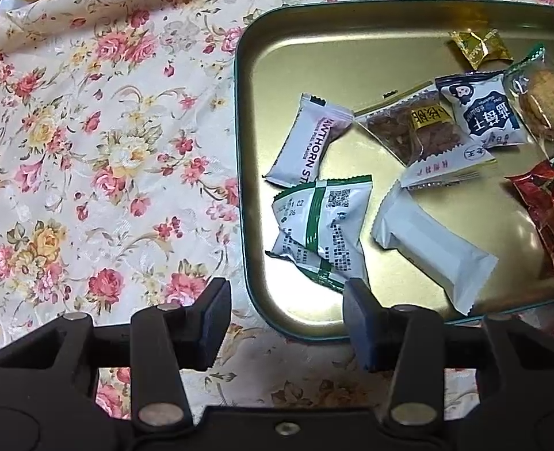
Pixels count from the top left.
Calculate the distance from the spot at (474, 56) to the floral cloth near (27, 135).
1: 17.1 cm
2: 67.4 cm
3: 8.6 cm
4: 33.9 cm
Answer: 4
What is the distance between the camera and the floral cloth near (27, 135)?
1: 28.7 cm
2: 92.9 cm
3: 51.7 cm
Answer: 1
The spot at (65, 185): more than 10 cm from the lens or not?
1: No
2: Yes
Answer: 2
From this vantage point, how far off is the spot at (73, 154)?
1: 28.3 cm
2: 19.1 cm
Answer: 1
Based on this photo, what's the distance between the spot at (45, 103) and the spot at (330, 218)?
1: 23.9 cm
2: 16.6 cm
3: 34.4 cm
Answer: 1
